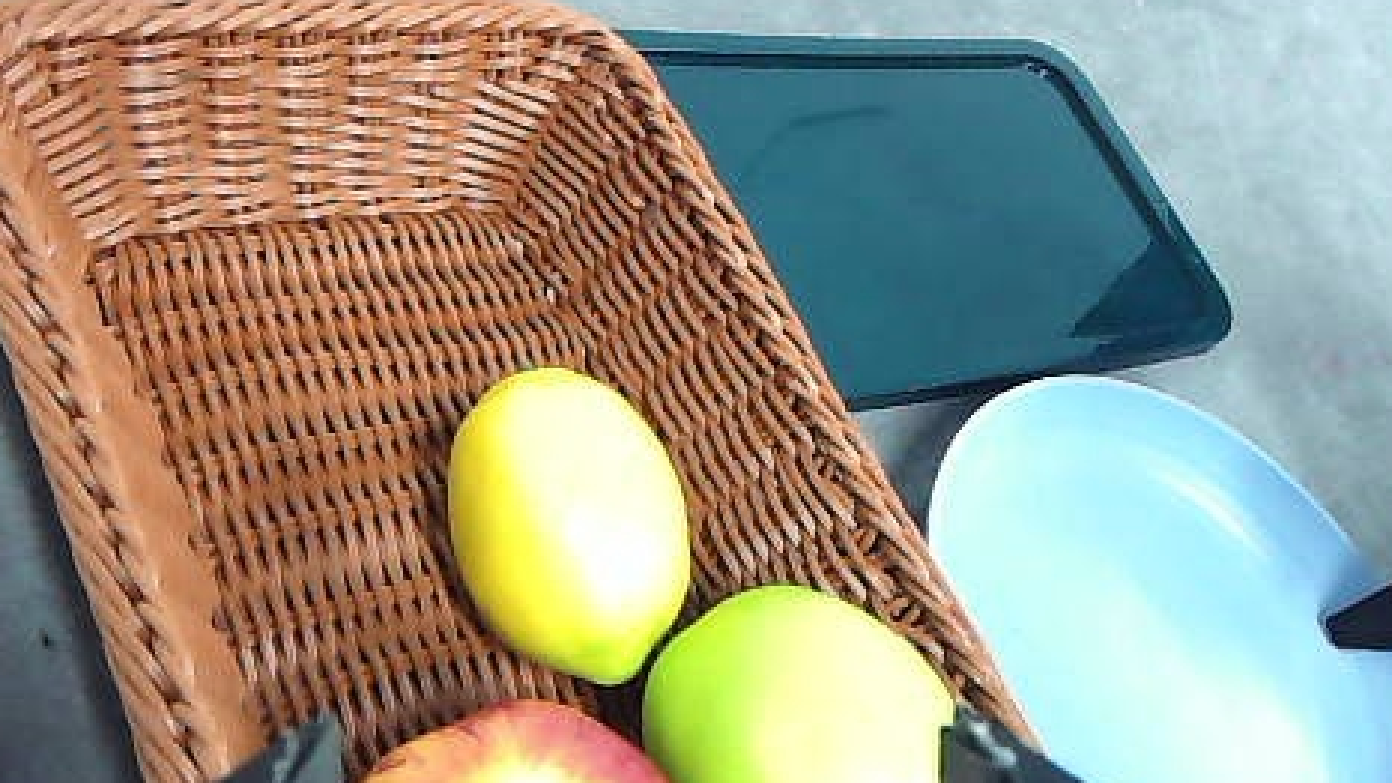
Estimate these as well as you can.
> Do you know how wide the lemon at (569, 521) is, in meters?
Approximately 0.057 m.
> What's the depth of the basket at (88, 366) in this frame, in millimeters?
It's roughly 280 mm from the lens.
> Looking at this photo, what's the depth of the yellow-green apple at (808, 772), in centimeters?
27.9 cm, roughly.
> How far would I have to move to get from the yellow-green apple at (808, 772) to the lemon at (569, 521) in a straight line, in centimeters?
Close to 7.6 cm.
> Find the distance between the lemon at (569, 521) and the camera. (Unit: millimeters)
About 305 mm from the camera.
